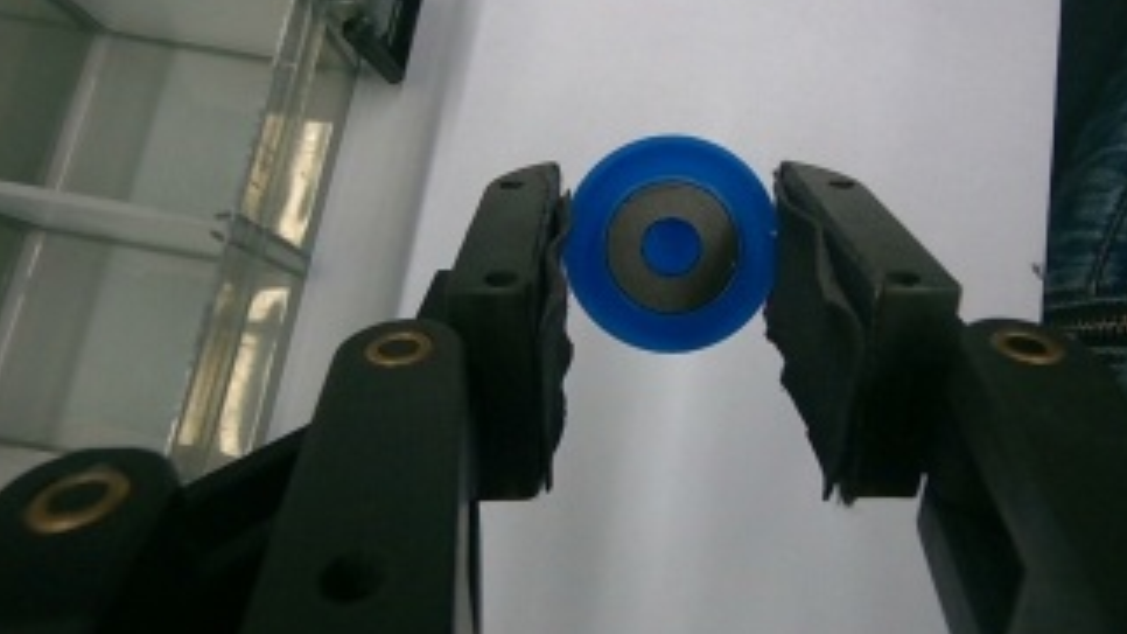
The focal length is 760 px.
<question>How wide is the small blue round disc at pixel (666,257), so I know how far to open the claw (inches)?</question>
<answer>1.0</answer>
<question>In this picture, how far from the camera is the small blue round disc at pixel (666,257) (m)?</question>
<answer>0.095</answer>
